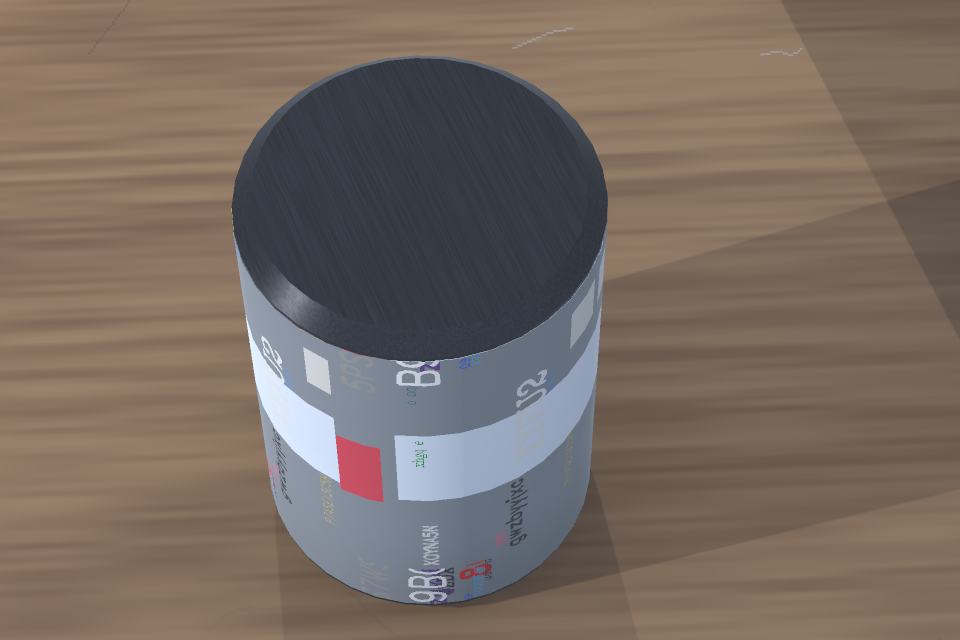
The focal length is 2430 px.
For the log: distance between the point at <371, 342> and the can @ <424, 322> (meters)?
0.011
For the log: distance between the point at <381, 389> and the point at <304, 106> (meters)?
0.061
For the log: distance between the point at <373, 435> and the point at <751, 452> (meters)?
0.121
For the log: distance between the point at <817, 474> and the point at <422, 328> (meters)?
0.145
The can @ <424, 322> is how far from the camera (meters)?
0.458
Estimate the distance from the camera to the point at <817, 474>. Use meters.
0.566
